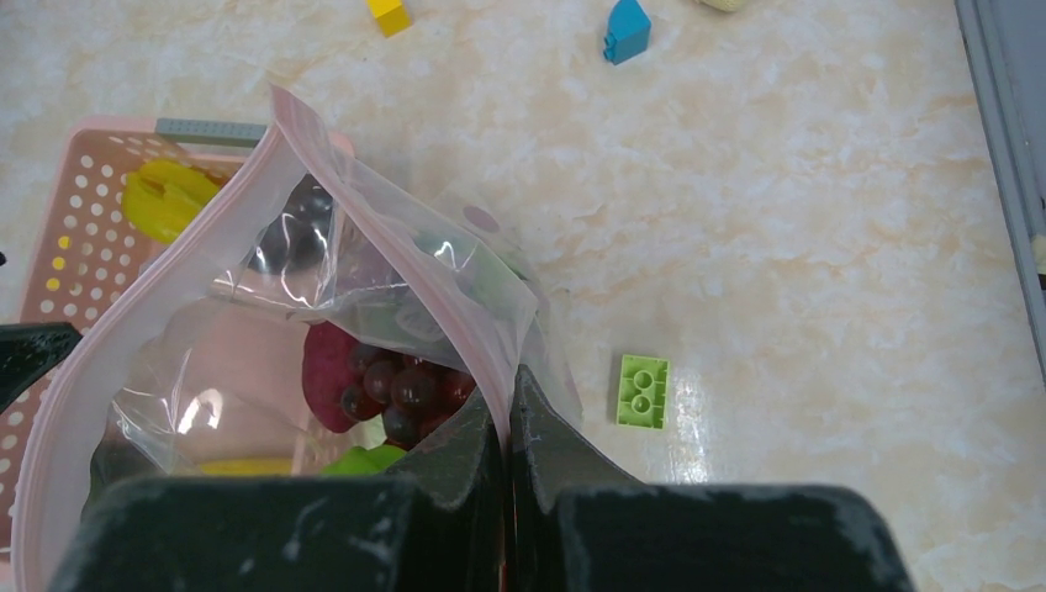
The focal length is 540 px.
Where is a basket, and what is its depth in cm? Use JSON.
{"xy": [93, 249], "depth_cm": 37.9}
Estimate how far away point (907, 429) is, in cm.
35.6
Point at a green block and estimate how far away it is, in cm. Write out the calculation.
Location: (644, 370)
Edge pixels: (639, 425), (646, 358)
Size in pixels = √((646 − 639)² + (425 − 358)²) = 67 px
Physical size ≈ 4.6 cm
Depth = focal length × physical size / size in pixels = 540 × 4.6 / 67 = 37.1 cm
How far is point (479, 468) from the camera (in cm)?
7.9
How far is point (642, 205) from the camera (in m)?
0.401
